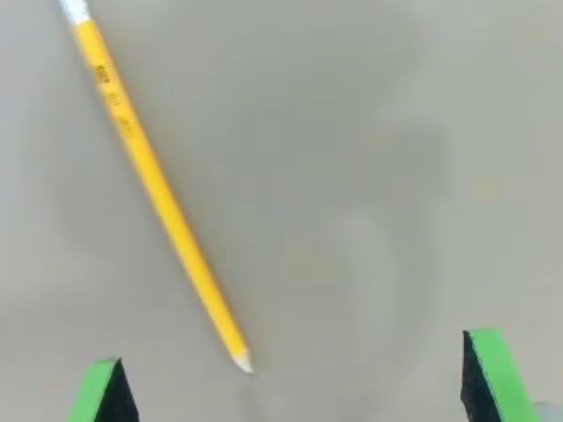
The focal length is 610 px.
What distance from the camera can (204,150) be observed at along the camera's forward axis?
238 mm

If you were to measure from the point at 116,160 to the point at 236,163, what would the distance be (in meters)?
0.048

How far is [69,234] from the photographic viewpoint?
248 mm

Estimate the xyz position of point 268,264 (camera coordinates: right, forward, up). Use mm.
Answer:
(-6, 257, -23)

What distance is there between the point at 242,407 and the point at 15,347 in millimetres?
113

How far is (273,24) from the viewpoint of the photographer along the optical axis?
0.728 ft

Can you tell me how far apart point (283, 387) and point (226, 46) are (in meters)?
0.158

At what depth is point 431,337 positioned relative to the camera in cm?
27.5

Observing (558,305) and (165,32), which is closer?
(165,32)

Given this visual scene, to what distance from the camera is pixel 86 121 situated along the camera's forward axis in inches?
9.11

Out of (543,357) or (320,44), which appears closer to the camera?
(320,44)

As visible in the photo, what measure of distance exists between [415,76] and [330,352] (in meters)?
0.129

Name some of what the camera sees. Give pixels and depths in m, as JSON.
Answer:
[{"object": "pencil", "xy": [152, 192], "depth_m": 0.237}]

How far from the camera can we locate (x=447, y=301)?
268 mm

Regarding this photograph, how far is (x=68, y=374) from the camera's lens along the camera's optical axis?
0.895 ft

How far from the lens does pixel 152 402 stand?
11.06 inches

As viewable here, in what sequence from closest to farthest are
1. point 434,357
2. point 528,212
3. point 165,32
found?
point 165,32 → point 528,212 → point 434,357

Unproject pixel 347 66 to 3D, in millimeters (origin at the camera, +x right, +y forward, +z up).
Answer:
(25, 229, 55)
